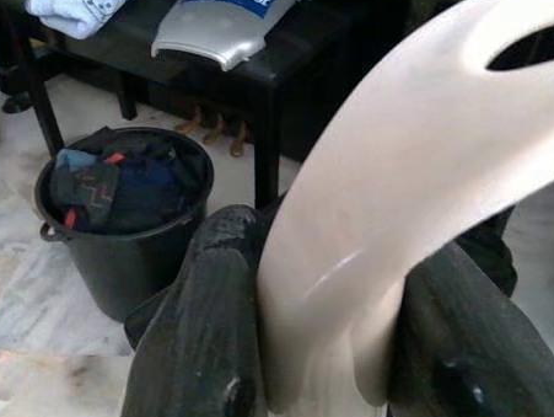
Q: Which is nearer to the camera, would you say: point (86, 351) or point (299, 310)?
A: Point (299, 310).
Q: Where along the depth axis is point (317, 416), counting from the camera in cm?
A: 7.6 cm.
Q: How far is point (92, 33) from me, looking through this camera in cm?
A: 77.5 cm.
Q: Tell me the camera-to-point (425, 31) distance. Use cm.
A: 8.0 cm.
